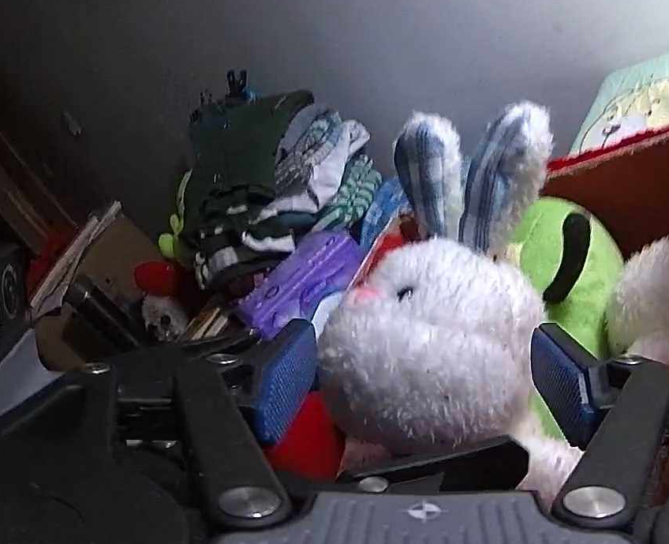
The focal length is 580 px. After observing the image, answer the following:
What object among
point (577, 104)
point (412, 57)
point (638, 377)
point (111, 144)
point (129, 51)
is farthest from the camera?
point (111, 144)

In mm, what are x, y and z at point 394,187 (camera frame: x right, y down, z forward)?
(87, -124, 860)

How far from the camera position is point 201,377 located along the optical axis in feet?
0.317

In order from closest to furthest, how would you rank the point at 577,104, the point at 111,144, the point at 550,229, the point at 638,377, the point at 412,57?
the point at 638,377
the point at 550,229
the point at 577,104
the point at 412,57
the point at 111,144

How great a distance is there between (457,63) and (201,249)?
0.453m

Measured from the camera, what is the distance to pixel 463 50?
73.3 centimetres

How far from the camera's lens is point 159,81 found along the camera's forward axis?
1.203m

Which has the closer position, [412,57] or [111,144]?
[412,57]

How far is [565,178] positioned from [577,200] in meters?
0.015

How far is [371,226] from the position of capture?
32.25 inches

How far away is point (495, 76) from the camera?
73.6cm

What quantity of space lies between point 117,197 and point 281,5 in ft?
3.710

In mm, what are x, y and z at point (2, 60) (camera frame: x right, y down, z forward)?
(-1143, -646, 1659)

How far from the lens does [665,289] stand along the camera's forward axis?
0.645 feet

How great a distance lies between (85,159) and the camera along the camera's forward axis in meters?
1.750

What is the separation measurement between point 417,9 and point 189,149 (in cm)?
75.8

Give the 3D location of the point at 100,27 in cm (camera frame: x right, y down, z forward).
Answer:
(-55.2, -52.7, 118.5)

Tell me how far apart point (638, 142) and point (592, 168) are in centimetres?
2.9

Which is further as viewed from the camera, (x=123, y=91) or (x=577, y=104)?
(x=123, y=91)

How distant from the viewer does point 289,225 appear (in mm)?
790

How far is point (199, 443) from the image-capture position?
3.00 inches

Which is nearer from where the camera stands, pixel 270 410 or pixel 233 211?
pixel 270 410

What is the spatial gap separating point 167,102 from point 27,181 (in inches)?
53.87
